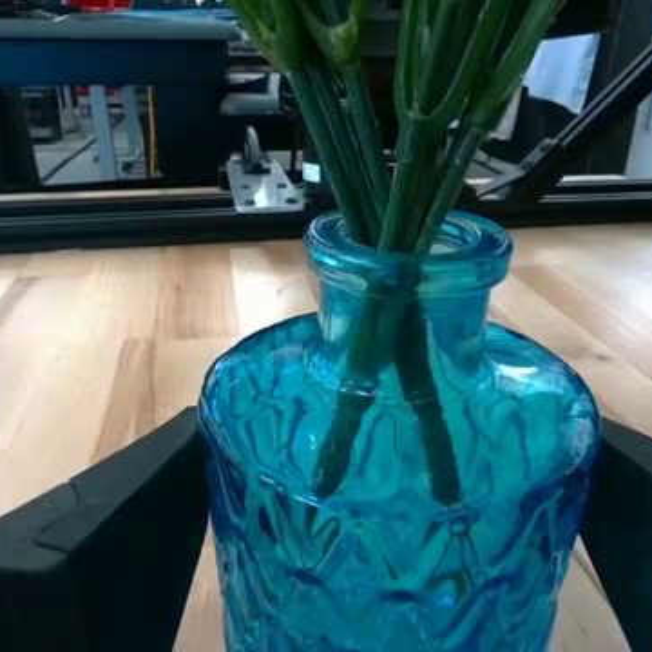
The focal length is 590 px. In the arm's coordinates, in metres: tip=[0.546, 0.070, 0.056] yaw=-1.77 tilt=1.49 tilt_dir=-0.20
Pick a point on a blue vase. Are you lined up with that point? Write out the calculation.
Blue vase: pixel (397, 489)
Spot straight below the gripper: below the image
Gap right in the image ~ -0.002 m
Gap up in the image ~ -0.032 m (as if seen from straight overhead; perspective puts the point's pixel above the landing spot)
Image right, in the arm's axes = (cos(yaw), sin(yaw)) = (cos(-1.77), sin(-1.77)) = (-0.198, -0.980)
Image up, in the arm's axes = (-sin(yaw), cos(yaw)) = (0.980, -0.198)
Move = gap right * image right + gap up * image up = -0.002 * (-0.198, -0.980) + (-0.032) * (0.980, -0.198) = (-0.031, 0.008) m
New position = tip + move = (0.546, 0.070) + (-0.031, 0.008) = (0.515, 0.078) m
Distance to move = sqrt((-0.031)**2 + 0.008**2) = 0.032 m
Lined up (within 0.02 m)? 0.032 >= 0.02, so no
